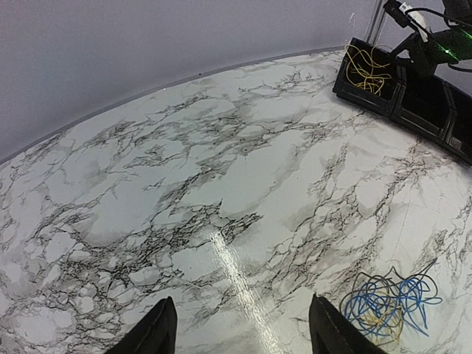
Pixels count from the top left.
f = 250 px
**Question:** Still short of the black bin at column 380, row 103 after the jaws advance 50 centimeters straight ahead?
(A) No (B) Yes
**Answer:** (A)

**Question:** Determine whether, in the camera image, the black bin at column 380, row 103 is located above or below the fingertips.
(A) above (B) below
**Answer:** (A)

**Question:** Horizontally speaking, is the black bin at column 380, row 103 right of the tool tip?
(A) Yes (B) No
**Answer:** (A)

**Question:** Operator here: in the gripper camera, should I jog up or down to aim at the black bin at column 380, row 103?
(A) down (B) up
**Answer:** (B)

